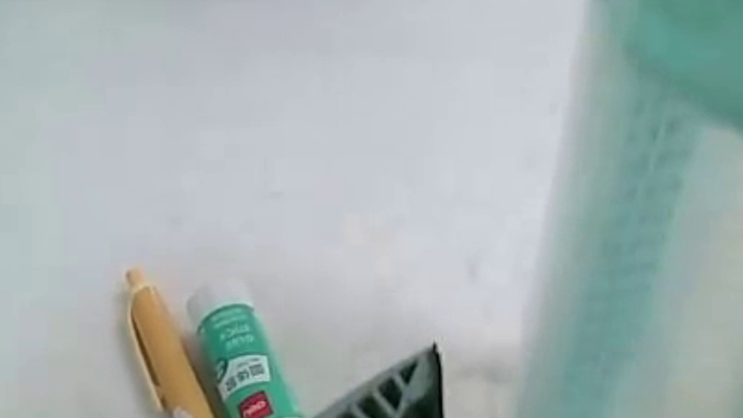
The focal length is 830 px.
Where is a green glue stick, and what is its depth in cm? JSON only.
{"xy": [262, 411], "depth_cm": 24.8}
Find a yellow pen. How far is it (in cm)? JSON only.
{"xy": [155, 341], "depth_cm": 27.4}
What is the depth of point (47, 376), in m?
0.28
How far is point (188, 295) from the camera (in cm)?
30.0
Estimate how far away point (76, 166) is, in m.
0.35
